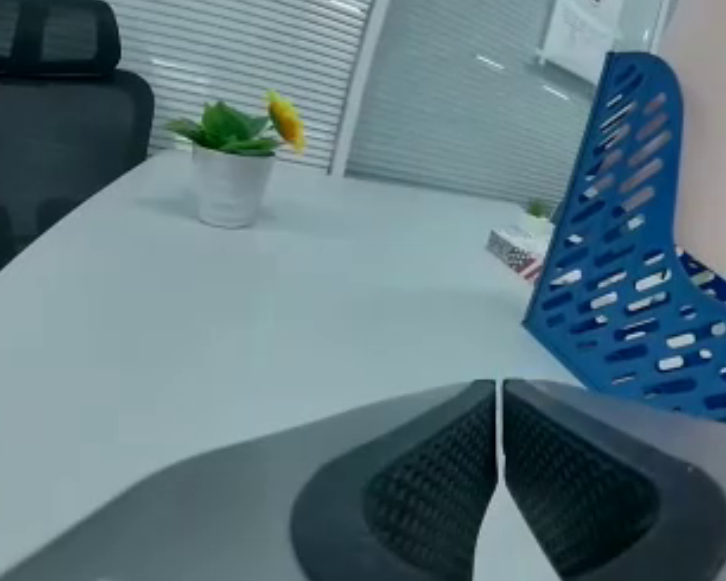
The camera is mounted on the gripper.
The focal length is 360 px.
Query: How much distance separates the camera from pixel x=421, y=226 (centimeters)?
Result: 62.6 cm.
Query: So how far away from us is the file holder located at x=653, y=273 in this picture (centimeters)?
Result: 20.4 cm.
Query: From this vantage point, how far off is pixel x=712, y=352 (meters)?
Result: 0.161 m.
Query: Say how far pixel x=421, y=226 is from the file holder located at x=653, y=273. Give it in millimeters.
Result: 449 mm.
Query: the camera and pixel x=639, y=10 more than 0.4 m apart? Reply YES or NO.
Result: YES.
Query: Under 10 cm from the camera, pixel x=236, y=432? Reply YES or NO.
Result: NO.
